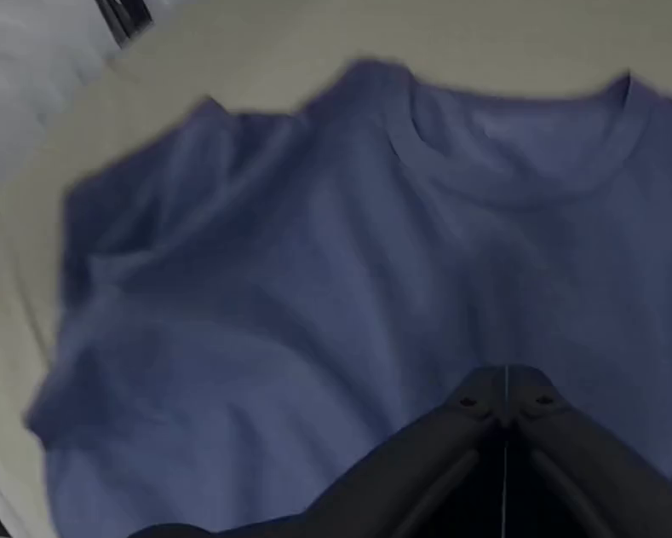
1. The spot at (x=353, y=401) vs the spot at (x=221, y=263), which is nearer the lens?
The spot at (x=353, y=401).
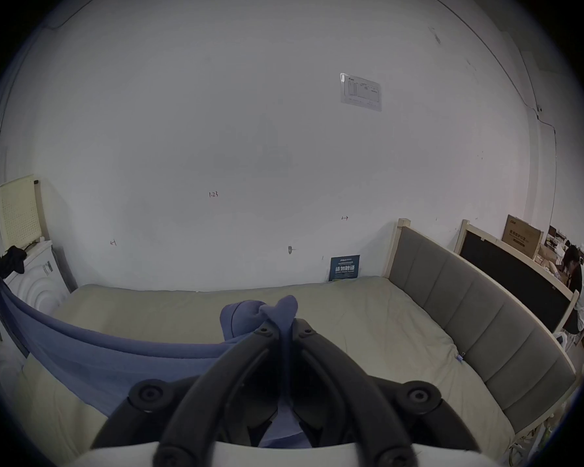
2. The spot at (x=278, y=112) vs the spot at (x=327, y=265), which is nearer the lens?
The spot at (x=278, y=112).
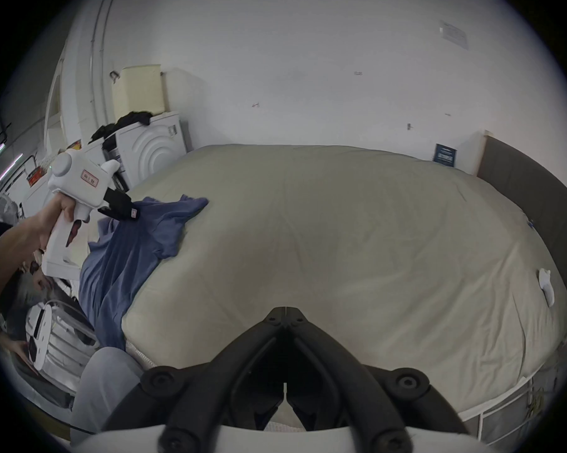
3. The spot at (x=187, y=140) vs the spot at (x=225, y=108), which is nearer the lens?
The spot at (x=225, y=108).
